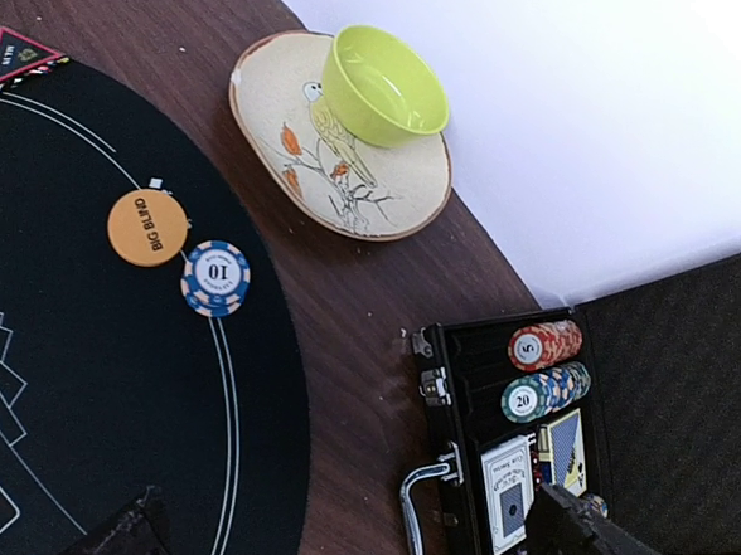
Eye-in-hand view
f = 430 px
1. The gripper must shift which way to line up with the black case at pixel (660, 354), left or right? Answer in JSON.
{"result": "right"}
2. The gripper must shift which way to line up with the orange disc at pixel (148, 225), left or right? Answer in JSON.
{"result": "left"}
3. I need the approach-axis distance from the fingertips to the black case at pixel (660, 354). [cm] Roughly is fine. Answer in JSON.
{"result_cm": 22}
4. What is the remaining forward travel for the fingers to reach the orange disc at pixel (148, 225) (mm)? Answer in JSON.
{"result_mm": 163}
